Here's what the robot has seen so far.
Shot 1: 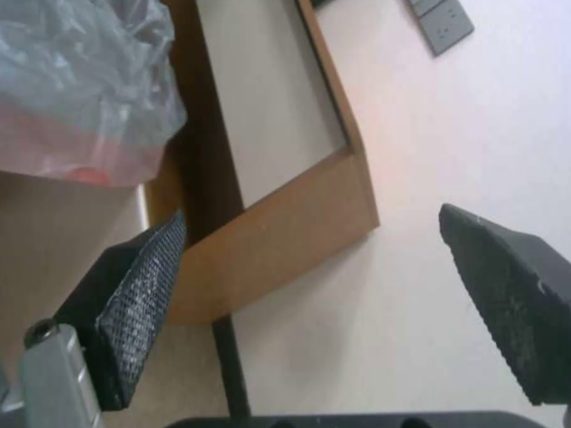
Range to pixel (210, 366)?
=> 715 millimeters
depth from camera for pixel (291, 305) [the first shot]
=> 710 millimeters
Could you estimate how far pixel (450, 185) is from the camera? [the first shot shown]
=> 630 millimeters
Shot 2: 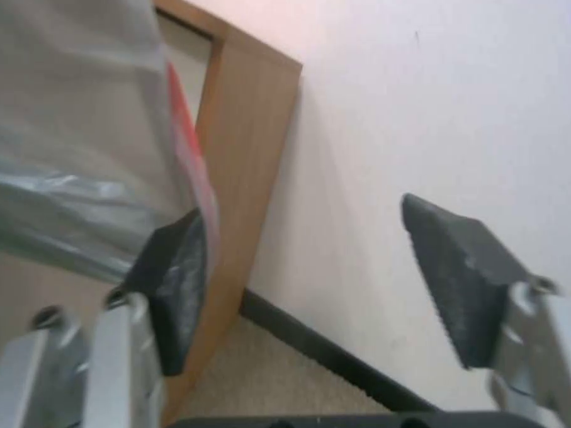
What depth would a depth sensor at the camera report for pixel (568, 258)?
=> 540 millimeters
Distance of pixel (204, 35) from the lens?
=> 283 millimeters
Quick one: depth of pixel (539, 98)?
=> 498 millimeters
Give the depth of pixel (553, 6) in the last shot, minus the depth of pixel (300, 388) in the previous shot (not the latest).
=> -205 millimeters
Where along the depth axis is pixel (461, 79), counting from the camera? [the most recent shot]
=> 522 millimeters
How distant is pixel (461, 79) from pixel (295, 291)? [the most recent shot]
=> 450 millimeters
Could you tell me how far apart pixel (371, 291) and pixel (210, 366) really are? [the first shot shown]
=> 392 millimeters
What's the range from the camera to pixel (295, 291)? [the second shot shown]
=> 692 millimeters
